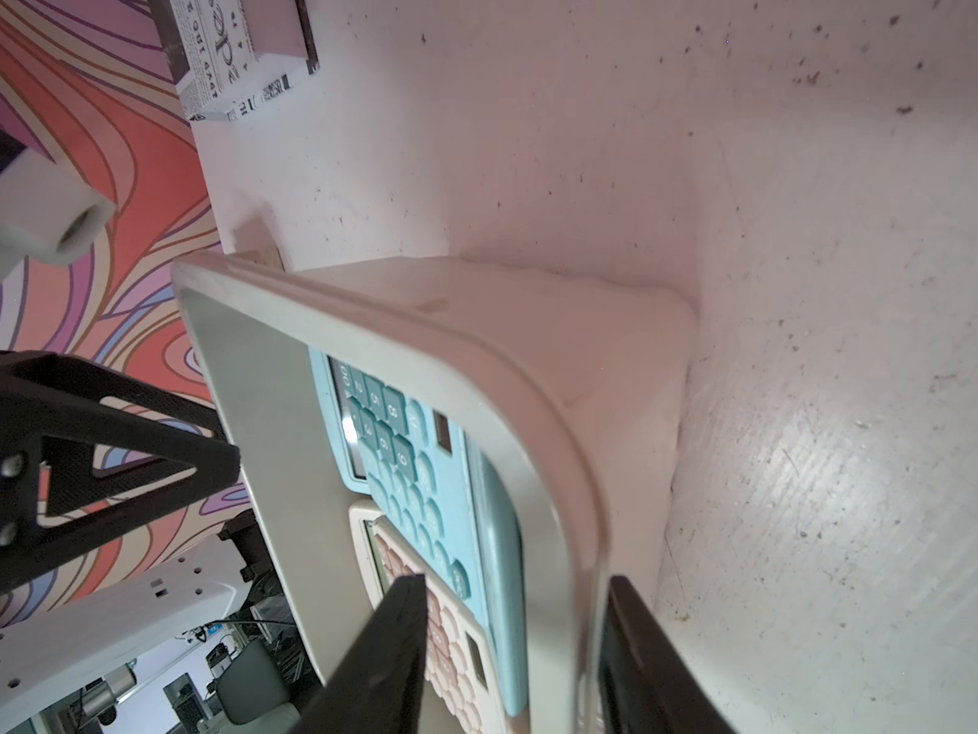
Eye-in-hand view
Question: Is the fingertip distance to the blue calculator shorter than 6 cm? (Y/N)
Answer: N.

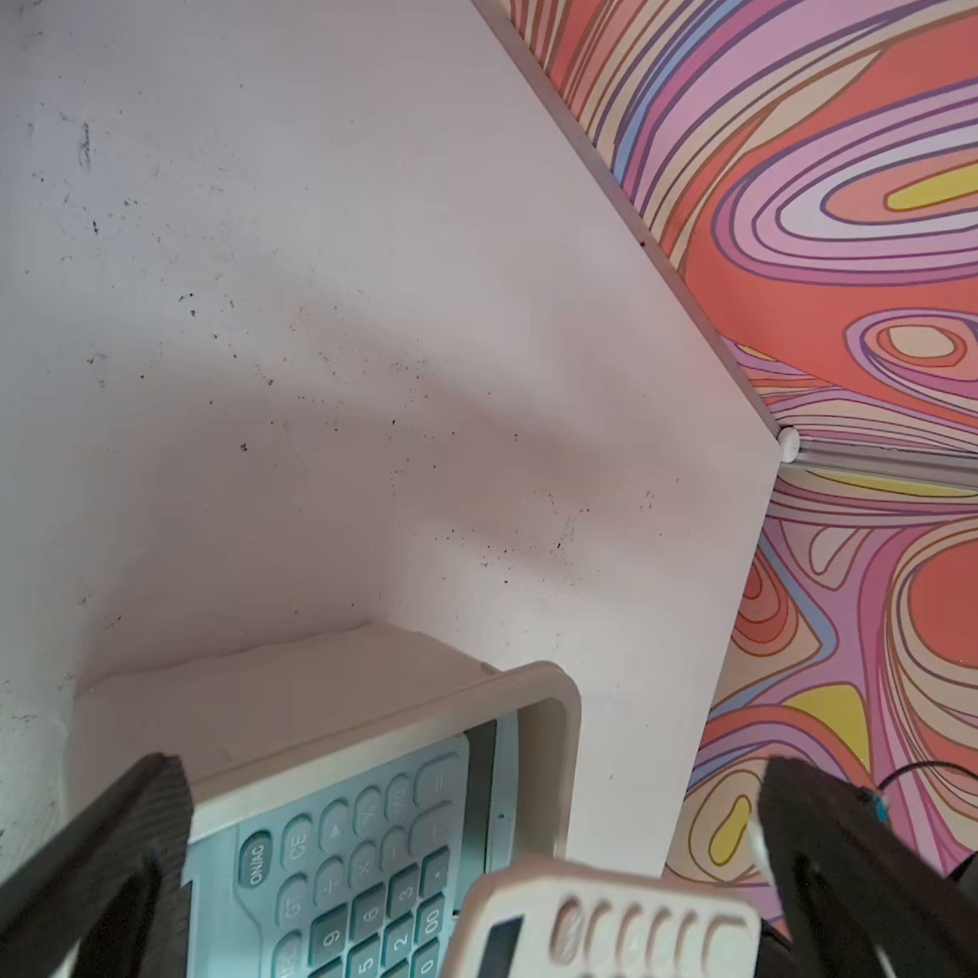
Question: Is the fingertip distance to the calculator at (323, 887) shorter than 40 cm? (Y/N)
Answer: Y.

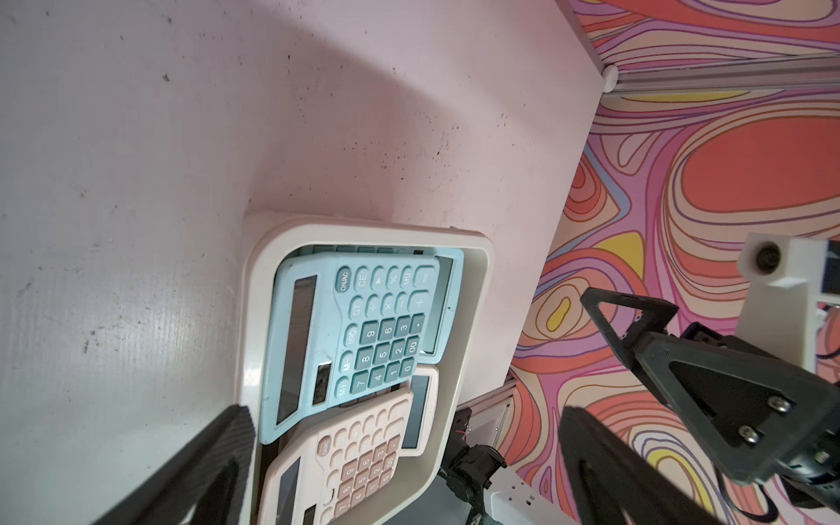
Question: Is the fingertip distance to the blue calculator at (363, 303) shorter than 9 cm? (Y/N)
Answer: N.

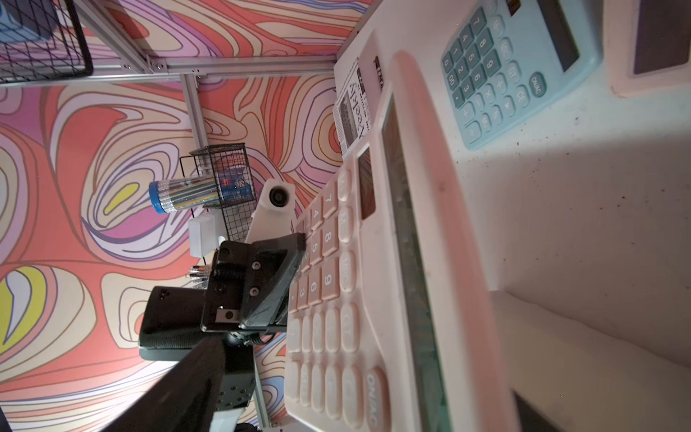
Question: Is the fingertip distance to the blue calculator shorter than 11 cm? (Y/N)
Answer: N.

